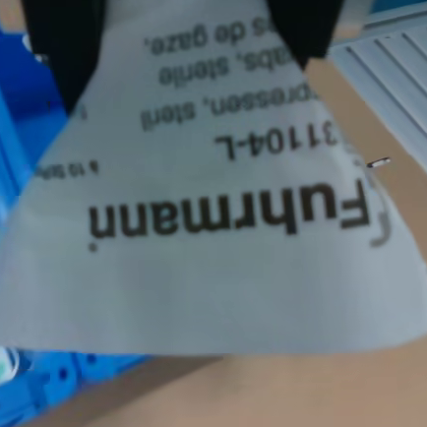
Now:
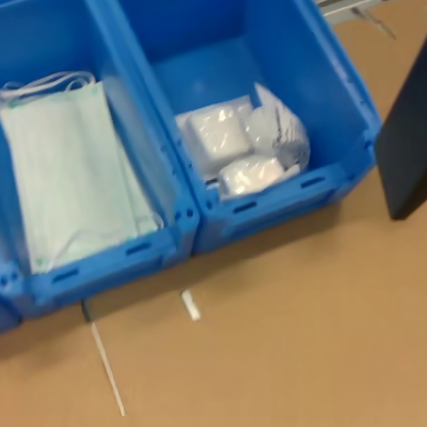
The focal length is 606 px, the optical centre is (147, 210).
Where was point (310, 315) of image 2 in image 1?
out of view
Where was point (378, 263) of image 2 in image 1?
[290, 398]
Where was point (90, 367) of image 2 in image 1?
out of view
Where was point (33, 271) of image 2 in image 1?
out of view
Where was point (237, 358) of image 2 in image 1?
out of view
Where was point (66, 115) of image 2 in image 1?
out of view
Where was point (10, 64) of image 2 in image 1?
out of view
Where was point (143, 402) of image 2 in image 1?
out of view
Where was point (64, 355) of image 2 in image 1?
out of view
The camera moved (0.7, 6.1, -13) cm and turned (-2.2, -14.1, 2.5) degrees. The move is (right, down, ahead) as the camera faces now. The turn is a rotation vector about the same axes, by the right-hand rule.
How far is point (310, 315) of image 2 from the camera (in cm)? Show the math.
In image 1: out of view, so can't triangulate
Depth ≈ 48.8 cm
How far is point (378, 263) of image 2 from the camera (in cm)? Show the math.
In image 1: (290, 398)
Lens distortion: small
With the camera's turn undone = (290, 398) rotated by (2.2, 14.1, -2.5) degrees = (467, 379)
Parallax in y = 379 - 263 = 116 px
Pixels from centre = 379 - 210 = 169 px
Depth = (focal length × move down - pixels from centre × move ahead) / parallax = (606 × 6.1 - 169 × (-13)) / 116 = (3696.6 - (-2197)) / 116 = 5893.6 / 116 = 50.8 cm
